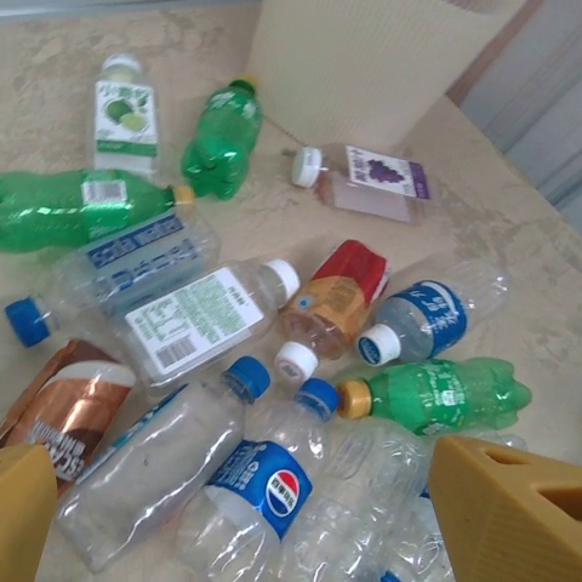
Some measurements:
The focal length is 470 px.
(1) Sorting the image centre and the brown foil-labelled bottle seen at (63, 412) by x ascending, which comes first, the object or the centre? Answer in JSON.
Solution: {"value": "the object"}
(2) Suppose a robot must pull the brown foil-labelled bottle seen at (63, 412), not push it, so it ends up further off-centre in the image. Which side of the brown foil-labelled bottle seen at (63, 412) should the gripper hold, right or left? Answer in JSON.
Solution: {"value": "left"}
